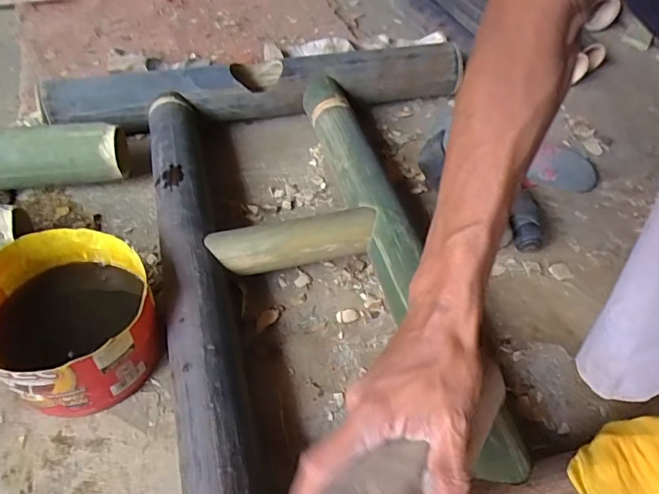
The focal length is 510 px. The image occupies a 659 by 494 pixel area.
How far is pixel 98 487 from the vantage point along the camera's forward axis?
43.7 centimetres

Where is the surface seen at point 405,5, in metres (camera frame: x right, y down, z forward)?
(0.142, -0.449, 0.952)

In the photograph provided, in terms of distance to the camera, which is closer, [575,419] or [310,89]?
[575,419]

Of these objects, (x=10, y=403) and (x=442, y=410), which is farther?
(x=10, y=403)

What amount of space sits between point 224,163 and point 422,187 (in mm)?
269

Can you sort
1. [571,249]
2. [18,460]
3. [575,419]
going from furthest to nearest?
[571,249] → [575,419] → [18,460]

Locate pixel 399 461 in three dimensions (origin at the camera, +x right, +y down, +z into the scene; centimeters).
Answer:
(3.8, 11.7, 27.8)

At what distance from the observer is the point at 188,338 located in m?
0.456

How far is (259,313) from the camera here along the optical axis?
1.817 feet

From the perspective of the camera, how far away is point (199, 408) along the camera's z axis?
1.368 ft

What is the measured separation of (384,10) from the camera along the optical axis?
98.5 centimetres

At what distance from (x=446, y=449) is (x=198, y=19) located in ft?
3.061

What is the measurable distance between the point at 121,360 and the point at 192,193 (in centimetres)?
20.5

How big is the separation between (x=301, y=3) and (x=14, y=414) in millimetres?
867

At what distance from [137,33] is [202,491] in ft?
2.754

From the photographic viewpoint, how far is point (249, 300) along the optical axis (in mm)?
557

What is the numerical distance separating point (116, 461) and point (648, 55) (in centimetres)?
103.9

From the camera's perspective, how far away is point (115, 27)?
0.943 metres

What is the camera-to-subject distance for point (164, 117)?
0.663 m

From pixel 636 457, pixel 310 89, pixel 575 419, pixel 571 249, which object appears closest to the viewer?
pixel 636 457

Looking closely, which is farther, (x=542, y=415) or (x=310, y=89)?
(x=310, y=89)

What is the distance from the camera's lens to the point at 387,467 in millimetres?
275

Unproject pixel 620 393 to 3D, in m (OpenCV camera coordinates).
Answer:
(0.164, 0.083, 0.289)
